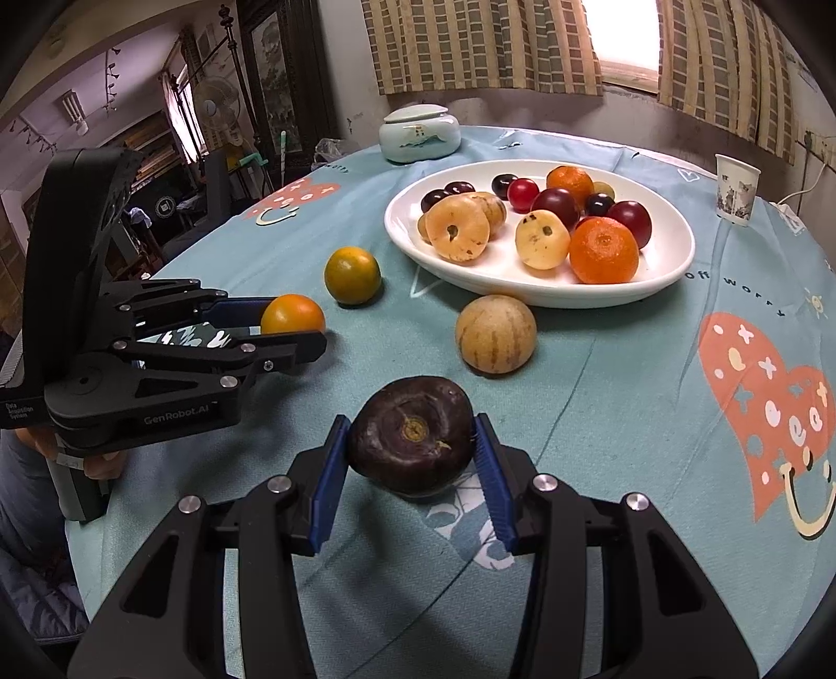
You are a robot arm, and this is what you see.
Which side of the smaller yellow-orange round fruit @ (288, 312) needs a block so the tan striped melon-like fruit @ (495, 328) can't slide sideways into it, left or right, from the camera's view?
right
Sweeping your eyes across from the right edge, would the smaller yellow-orange round fruit @ (288, 312) be seen after or before the midpoint?
after
Taking min over x of the image's centre point and the white plate @ (666, 258), which would be picked, the object or the centre?
the centre
